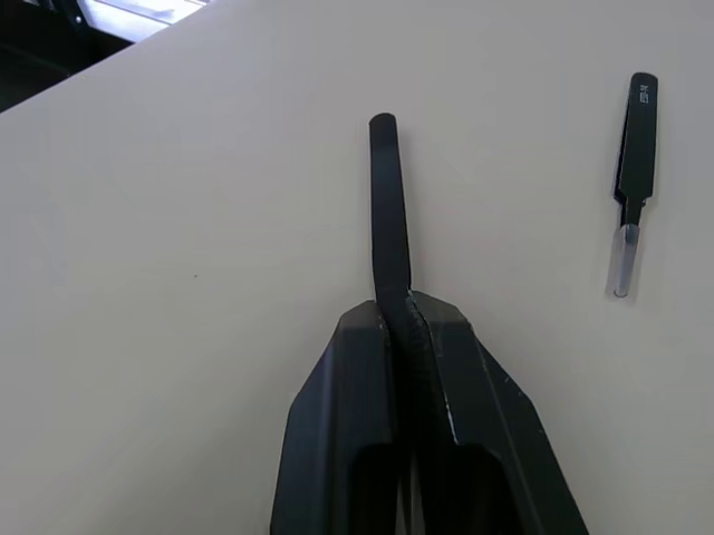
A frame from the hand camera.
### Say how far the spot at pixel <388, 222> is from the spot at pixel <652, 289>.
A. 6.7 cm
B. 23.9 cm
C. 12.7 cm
A

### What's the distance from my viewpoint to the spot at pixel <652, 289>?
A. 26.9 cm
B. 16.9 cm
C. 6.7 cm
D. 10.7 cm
D

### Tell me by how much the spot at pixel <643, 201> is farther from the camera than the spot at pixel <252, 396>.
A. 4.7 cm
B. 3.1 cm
B

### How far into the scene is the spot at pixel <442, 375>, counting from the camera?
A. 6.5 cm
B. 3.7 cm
A

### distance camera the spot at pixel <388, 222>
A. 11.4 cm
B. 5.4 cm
A

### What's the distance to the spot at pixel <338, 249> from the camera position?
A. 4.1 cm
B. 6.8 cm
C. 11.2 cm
C

